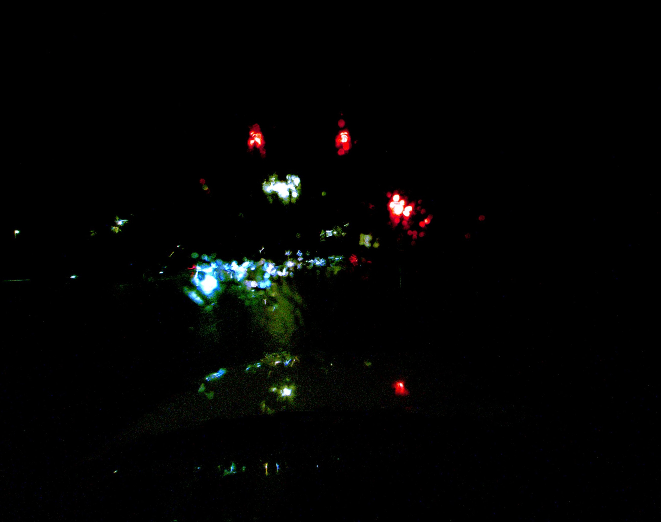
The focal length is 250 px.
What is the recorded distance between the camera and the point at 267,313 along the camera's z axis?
282 inches

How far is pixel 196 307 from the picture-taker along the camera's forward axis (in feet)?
27.2

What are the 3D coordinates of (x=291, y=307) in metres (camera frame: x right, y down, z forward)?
(-1.39, 1.52, 7.88)

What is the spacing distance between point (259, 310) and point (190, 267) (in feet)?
110

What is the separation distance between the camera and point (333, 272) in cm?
7072

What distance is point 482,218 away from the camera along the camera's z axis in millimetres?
5168

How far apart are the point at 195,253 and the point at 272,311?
29.2 metres

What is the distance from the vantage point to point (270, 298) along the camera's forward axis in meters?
9.91

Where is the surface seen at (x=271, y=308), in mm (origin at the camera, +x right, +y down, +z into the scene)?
(-2064, 1567, 8032)

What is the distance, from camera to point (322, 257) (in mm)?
70826

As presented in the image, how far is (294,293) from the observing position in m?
11.4

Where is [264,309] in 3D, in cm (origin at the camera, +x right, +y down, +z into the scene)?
(-223, 154, 779)

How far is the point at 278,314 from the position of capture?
7.20 m

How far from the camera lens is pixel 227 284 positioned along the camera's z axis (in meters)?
18.9
